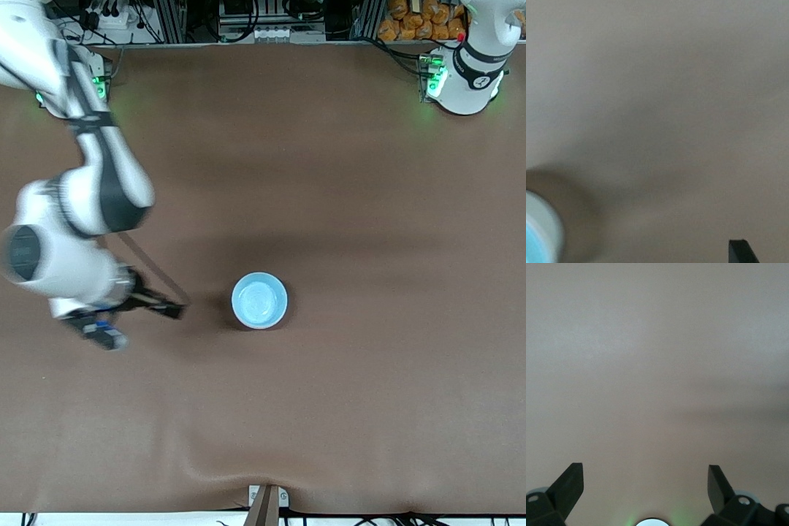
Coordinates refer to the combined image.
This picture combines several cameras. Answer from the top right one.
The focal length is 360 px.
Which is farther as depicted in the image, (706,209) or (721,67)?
(706,209)

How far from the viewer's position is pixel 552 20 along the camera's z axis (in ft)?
1.031

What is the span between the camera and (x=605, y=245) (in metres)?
0.386

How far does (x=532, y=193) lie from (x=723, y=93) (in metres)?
0.219

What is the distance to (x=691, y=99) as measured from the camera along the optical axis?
1.035ft

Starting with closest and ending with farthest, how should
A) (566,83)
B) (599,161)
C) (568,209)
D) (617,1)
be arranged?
(617,1)
(566,83)
(599,161)
(568,209)

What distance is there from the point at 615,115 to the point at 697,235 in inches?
5.75

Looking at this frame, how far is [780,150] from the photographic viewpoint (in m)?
0.316

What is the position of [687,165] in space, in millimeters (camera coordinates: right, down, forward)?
(27, 32, 338)

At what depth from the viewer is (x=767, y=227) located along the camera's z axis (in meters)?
0.344

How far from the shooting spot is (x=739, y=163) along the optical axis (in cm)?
32.7

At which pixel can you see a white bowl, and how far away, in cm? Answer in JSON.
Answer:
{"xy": [539, 217], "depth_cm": 34.2}

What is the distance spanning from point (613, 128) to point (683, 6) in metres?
0.129

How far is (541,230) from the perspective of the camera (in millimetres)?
334

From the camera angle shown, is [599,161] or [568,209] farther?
[568,209]

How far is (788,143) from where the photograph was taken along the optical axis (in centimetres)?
31.2

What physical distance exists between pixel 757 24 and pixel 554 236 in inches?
10.73

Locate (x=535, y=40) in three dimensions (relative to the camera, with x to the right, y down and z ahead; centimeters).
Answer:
(-11.3, -8.5, 32.3)
